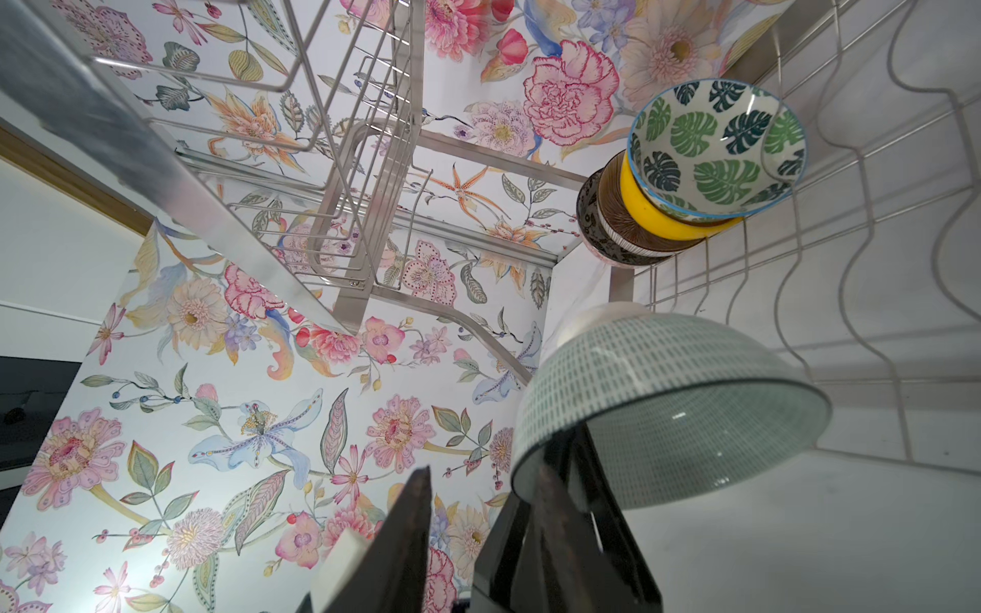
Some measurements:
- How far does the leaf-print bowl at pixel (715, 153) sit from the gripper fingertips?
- 33.5 cm
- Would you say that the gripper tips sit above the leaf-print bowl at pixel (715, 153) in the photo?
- no
